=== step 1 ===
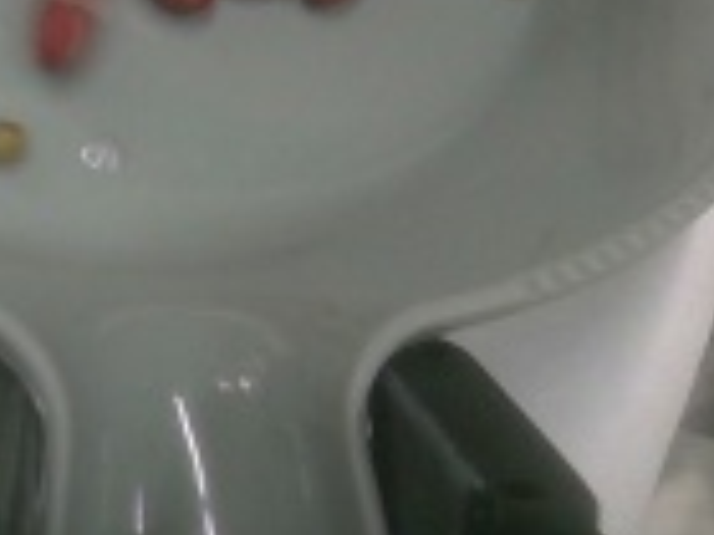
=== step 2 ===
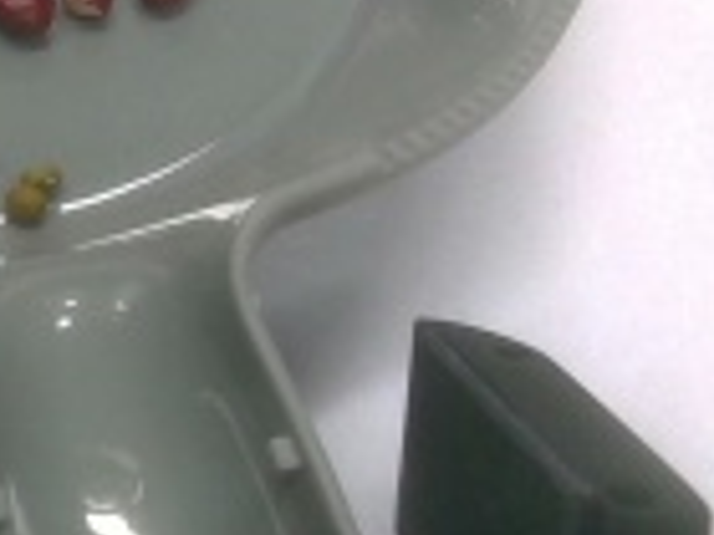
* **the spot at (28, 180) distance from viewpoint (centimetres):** 12
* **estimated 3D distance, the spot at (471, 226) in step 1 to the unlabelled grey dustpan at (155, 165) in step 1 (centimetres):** 3
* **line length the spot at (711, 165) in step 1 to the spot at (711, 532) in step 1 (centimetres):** 19
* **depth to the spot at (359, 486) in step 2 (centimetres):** 12
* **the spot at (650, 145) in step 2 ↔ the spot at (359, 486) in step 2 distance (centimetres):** 8
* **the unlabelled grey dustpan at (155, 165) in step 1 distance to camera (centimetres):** 12
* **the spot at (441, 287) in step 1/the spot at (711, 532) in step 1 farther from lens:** spot at (711, 532) in step 1
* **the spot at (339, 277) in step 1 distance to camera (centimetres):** 11
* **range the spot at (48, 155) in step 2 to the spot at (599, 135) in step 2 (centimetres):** 8
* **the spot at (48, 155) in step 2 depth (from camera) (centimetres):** 13
